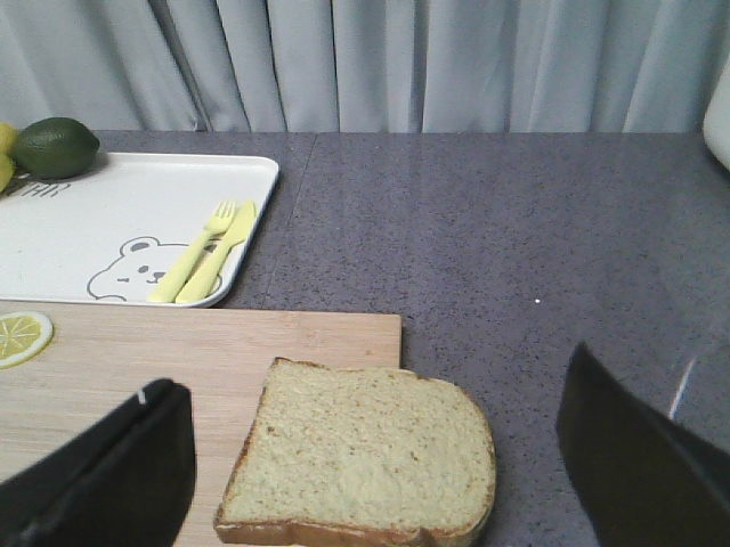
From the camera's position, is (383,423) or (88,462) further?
(383,423)

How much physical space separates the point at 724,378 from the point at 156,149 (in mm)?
641

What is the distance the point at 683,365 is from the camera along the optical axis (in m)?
0.40

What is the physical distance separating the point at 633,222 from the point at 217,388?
0.42 meters

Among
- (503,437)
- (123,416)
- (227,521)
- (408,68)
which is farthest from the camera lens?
(408,68)

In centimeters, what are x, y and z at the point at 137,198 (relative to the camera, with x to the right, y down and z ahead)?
(-24.0, -6.6, 60.6)

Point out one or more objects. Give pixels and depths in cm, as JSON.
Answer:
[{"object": "bread", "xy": [365, 457], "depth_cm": 31.4}]

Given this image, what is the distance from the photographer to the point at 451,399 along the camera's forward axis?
1.128 ft

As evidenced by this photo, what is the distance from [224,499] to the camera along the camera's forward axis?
297mm

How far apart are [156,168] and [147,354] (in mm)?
325

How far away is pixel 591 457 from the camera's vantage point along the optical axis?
101 millimetres

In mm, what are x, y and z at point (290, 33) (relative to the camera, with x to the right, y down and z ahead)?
(-84, -268, 666)

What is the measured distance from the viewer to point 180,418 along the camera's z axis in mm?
111

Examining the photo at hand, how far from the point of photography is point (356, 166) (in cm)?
65.9

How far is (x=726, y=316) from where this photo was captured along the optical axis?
1.449ft

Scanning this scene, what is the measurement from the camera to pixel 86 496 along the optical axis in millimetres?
77

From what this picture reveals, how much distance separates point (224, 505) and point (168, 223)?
33.9 cm

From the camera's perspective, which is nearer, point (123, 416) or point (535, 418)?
point (123, 416)
